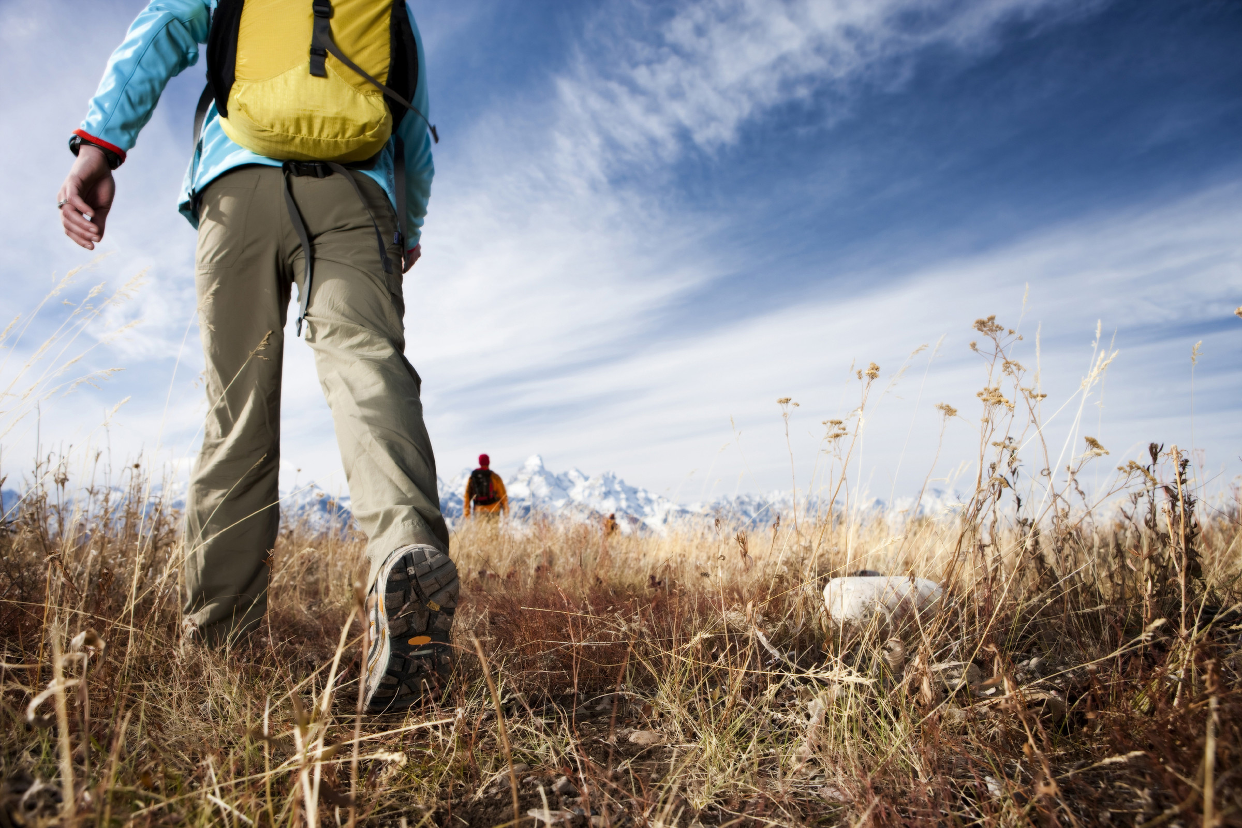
Looking at the picture, what's the actual width of the khaki hiking pants at (252, 383)? Round it.
=> ~0.4 m
Give an estimate of the distance between the khaki hiking pants at (252, 383) and the hiking boot at (410, 628). Round it.
=> ~0.7 m
How long would the hiking boot at (410, 628) be if I held it up to a ruler? Round it.
=> ~0.3 m
Need the pant leg at (237, 401)'s length. Round it.
=> ~1.0 m
